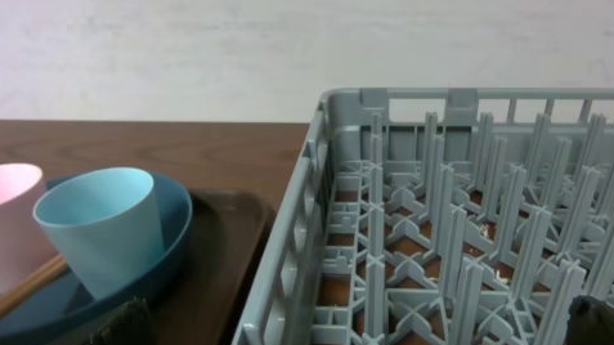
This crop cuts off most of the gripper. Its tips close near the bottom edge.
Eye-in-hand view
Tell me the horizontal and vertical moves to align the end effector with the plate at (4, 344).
20.5 cm to the left / 11.7 cm down.
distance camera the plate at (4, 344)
About 24.4 cm.
